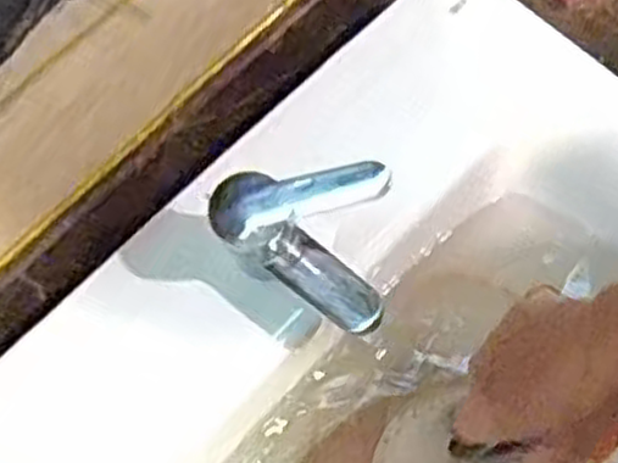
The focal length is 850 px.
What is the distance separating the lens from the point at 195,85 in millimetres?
709

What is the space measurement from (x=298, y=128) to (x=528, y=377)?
0.310 m

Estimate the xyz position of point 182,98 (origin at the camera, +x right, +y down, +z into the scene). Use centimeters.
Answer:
(-8.4, -9.8, 70.5)

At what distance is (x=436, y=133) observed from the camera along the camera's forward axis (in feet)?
2.247

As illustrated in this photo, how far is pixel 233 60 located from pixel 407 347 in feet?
0.848

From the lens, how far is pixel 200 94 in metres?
0.713

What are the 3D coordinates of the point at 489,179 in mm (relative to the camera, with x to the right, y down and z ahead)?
(145, -42, 680)

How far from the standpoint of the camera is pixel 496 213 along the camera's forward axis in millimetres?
725

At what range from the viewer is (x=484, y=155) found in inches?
26.72

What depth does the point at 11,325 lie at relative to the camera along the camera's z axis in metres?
0.748

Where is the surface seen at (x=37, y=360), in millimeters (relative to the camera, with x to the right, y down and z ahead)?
(-182, 95, 692)

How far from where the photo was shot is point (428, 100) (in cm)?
68.7

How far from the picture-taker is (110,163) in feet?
2.318

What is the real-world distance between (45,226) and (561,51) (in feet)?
1.329

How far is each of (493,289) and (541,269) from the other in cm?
4.6

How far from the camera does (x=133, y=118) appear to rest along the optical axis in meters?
0.699
